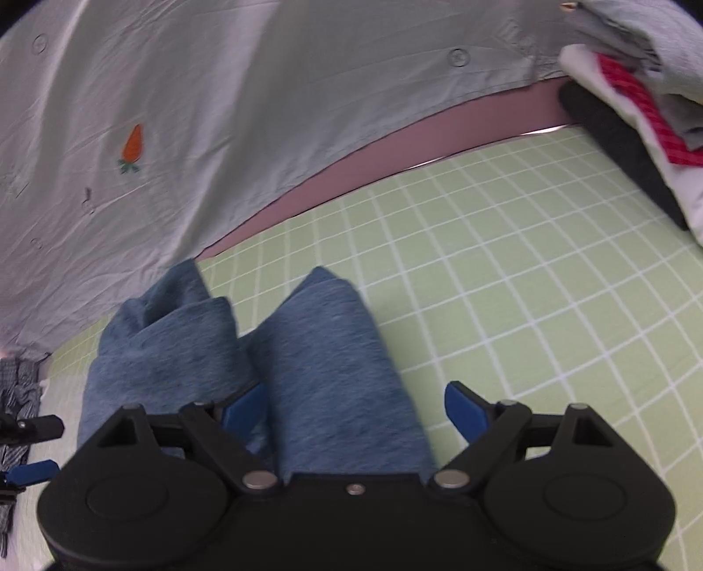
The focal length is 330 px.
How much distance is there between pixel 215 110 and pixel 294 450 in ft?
1.18

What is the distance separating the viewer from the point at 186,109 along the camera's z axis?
11.68 inches

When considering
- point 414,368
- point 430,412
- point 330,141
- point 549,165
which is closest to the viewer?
point 430,412

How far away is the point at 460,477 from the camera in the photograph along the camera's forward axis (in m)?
0.06

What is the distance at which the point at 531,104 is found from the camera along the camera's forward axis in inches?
13.84

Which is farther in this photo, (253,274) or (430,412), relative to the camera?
(253,274)

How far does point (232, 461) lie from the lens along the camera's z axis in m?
0.06

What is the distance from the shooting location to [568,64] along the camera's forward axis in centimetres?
28.6

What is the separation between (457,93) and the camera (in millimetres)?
351

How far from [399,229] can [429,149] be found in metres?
0.15

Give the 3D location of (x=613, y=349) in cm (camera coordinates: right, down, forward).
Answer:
(17.4, 3.1, 17.3)

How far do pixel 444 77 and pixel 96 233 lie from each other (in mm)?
562

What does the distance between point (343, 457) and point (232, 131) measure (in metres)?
0.36

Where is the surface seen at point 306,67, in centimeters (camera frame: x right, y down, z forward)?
(-6.1, -27.6, 30.7)

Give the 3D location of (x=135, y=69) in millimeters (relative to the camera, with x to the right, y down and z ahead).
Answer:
(-257, -269, 235)

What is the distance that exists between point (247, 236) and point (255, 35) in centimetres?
26.4

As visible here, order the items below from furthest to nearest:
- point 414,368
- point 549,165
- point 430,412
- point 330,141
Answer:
point 330,141 → point 549,165 → point 414,368 → point 430,412

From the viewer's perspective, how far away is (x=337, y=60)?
0.31 metres

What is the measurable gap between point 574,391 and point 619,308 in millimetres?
80

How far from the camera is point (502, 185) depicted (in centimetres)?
31.7

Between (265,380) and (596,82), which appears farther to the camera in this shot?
(596,82)

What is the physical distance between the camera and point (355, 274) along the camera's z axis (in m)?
0.30
